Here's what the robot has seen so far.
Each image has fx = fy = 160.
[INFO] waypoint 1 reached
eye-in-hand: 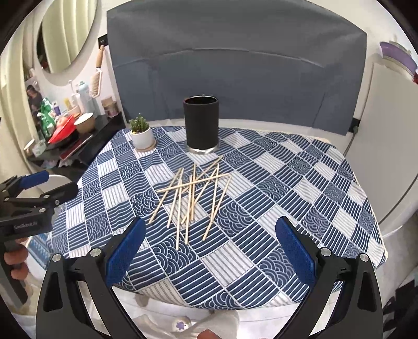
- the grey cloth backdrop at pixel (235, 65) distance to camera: 0.508 m.
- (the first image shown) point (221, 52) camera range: 0.475 m.
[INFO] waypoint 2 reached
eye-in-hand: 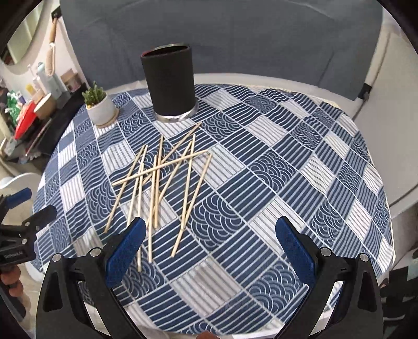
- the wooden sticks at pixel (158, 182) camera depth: 0.266 m.
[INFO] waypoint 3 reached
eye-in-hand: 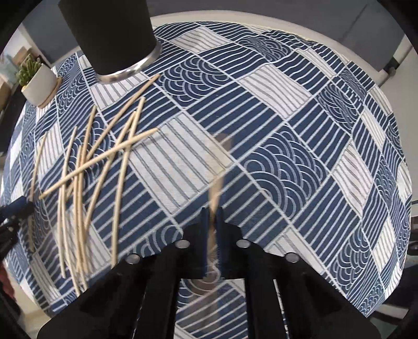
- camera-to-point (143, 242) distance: 0.123 m.
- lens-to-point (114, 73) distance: 0.161 m.
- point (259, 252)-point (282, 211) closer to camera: Point (259, 252).
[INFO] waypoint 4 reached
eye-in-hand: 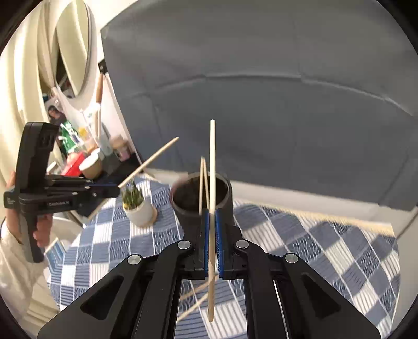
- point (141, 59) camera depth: 0.341 m.
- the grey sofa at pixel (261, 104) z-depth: 0.313 m.
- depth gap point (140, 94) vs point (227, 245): 0.345 m.
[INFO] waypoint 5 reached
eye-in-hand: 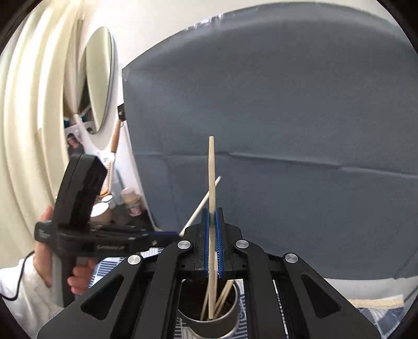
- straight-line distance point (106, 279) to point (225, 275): 0.055 m.
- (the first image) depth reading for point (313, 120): 0.614 m.
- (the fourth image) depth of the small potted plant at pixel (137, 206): 0.380 m.
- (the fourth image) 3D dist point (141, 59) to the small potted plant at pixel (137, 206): 0.408 m.
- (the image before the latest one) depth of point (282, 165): 0.387 m.
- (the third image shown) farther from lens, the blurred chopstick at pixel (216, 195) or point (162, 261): The blurred chopstick at pixel (216, 195).
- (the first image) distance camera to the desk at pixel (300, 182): 0.411 m.
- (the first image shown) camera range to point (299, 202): 0.364 m.
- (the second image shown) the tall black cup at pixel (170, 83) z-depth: 0.277 m.
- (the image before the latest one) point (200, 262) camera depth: 0.072 m.
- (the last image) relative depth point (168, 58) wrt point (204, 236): 0.217 m.
